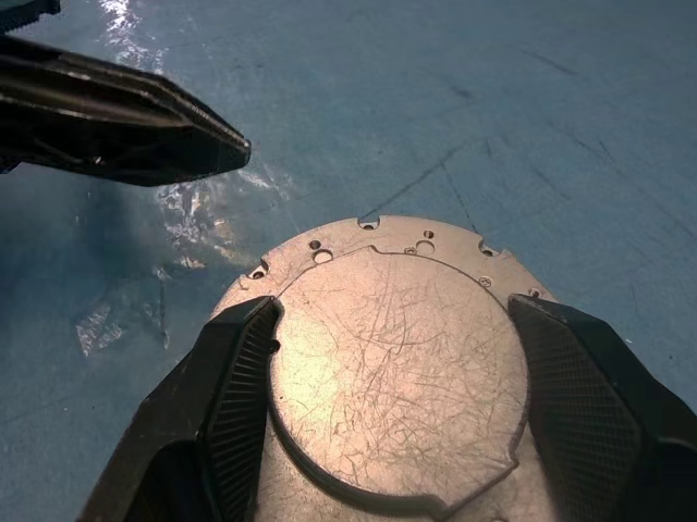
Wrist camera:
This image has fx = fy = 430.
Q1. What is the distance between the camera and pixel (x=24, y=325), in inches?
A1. 5.8in.

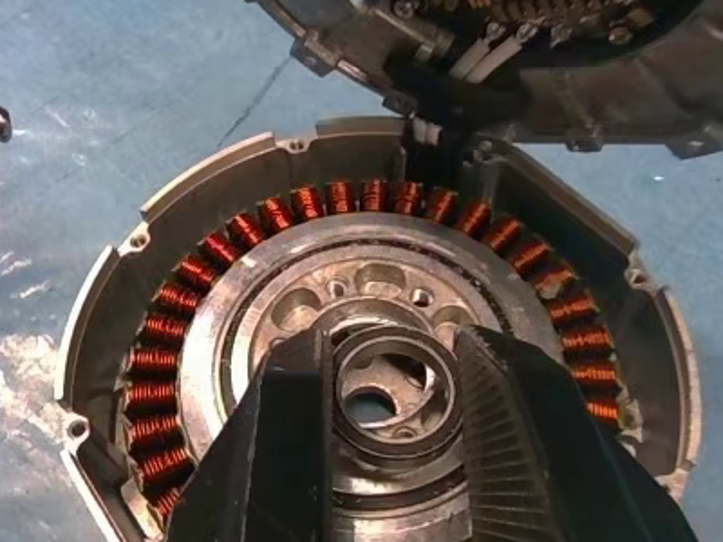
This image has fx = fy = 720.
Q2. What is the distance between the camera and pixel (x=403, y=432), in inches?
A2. 4.3in.

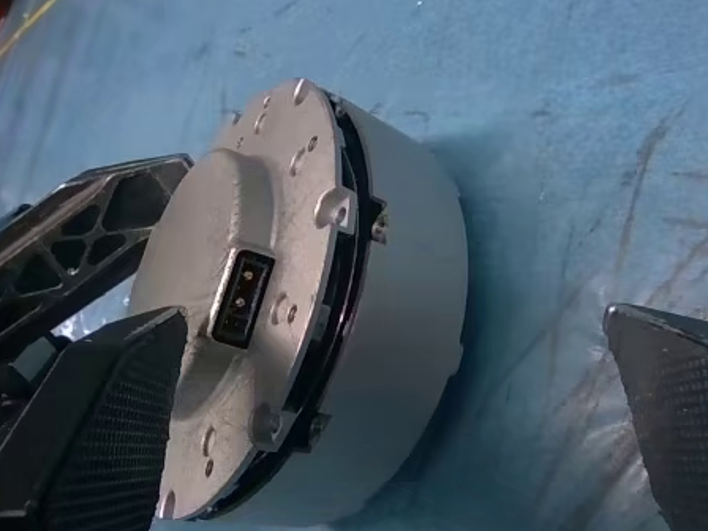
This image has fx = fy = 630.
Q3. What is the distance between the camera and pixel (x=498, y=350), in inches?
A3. 5.0in.

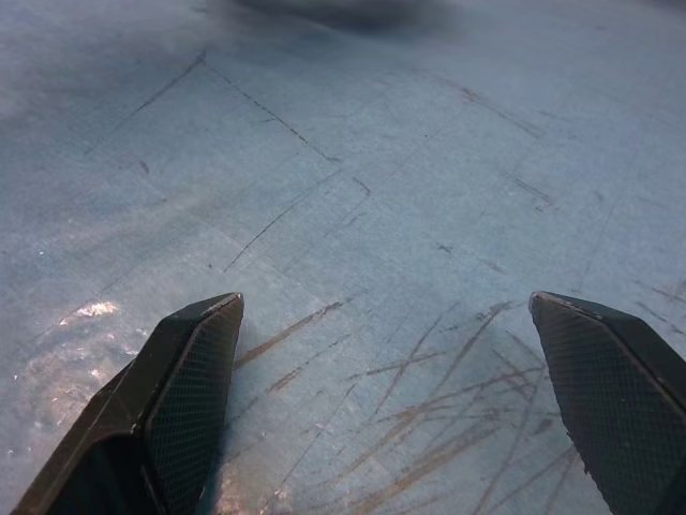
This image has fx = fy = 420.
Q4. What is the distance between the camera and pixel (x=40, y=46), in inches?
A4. 7.6in.

